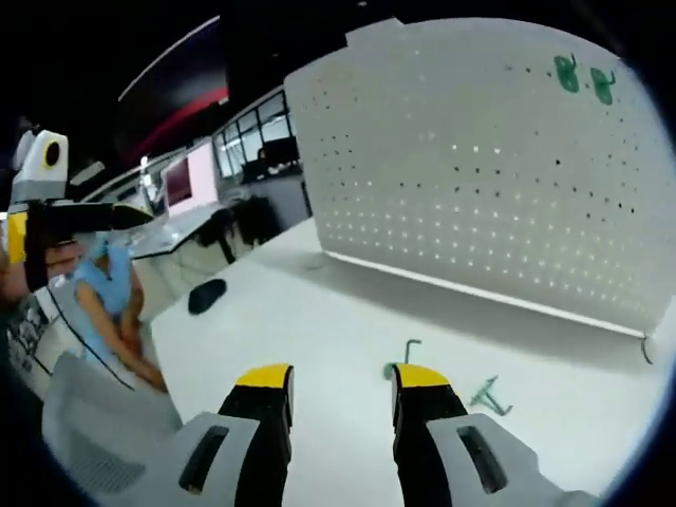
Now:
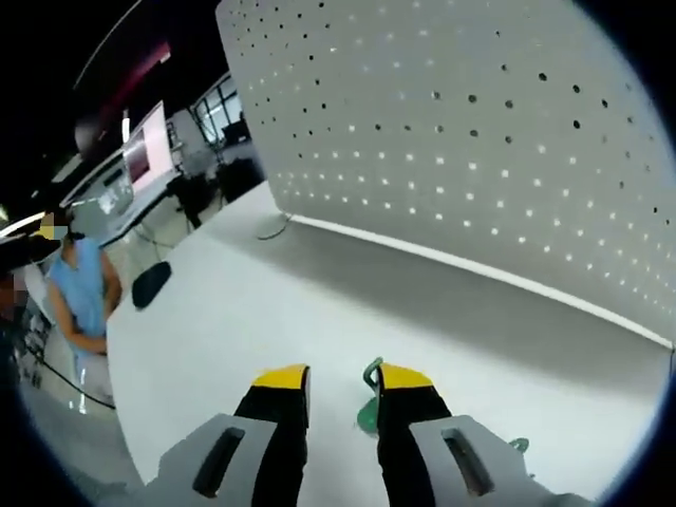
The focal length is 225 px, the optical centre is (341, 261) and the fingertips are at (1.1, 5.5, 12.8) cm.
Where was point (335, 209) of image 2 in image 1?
[367, 250]
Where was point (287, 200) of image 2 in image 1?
[331, 242]
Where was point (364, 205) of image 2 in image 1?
[390, 250]
